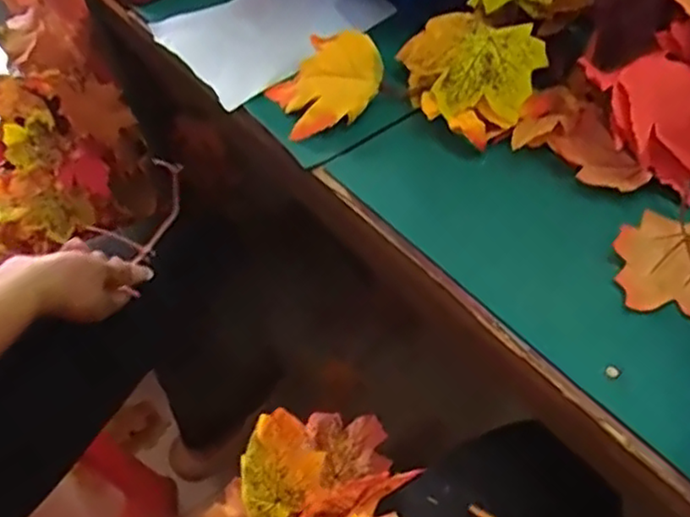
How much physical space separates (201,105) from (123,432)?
0.56 metres

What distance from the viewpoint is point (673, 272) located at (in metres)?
0.41

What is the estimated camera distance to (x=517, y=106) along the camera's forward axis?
0.48 m

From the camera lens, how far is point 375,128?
20.21 inches

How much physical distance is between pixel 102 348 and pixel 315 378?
14.27 inches

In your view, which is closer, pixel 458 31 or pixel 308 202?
pixel 458 31

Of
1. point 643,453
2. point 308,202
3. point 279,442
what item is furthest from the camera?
point 308,202

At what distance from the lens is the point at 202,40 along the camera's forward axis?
585 mm

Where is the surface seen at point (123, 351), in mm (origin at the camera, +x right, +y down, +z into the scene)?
(-377, 157, 1136)

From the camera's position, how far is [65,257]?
0.56 metres

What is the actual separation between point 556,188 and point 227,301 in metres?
0.79

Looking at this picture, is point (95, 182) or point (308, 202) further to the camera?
point (308, 202)

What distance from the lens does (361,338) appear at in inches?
45.09

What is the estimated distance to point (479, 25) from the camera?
1.637ft

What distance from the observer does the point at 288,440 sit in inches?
16.32

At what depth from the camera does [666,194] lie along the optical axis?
44.2 centimetres

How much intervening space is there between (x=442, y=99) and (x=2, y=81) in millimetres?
935

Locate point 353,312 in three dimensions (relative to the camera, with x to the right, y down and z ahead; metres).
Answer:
(0.014, 0.092, 1.145)

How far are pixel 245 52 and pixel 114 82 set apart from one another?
363 mm

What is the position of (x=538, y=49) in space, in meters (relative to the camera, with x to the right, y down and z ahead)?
(0.138, -0.150, 0.480)

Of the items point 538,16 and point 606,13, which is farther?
point 538,16

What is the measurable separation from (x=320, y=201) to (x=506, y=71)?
0.67 metres

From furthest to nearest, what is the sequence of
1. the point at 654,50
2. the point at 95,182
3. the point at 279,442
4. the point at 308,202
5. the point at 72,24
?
the point at 308,202, the point at 95,182, the point at 72,24, the point at 654,50, the point at 279,442
